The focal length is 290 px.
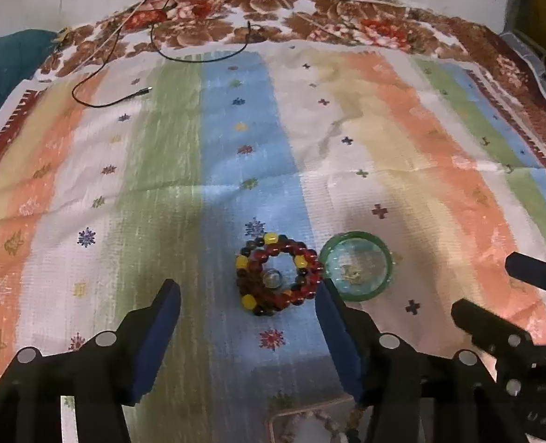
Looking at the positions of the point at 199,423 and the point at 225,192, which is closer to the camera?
the point at 199,423

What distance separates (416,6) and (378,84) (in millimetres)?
631

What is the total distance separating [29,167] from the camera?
0.331 m

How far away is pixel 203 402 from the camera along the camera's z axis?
0.195 metres

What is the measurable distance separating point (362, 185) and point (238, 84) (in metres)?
0.282

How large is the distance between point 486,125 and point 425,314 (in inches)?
19.22

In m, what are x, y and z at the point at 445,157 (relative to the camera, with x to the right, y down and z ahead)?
(0.270, -0.096, 0.379)

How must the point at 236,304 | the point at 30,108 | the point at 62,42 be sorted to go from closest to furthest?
the point at 236,304
the point at 30,108
the point at 62,42

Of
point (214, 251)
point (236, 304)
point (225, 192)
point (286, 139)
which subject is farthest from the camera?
point (286, 139)

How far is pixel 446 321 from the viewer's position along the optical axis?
0.800 ft

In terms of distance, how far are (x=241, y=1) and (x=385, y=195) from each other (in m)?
0.716

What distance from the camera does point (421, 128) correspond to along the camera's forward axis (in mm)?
422

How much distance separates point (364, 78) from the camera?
0.497 meters

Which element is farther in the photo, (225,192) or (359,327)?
(225,192)

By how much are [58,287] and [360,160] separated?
391mm

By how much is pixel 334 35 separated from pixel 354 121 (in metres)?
0.387

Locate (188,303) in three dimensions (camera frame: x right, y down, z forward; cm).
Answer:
(-7.7, 7.6, 24.7)

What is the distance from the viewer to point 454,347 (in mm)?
228

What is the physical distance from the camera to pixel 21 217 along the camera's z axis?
0.915ft

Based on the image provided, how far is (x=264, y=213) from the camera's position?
12.17 inches

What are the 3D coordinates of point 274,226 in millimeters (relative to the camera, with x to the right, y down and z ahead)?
(1, 6, 301)

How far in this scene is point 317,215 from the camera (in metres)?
0.310

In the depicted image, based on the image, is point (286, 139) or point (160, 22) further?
point (160, 22)
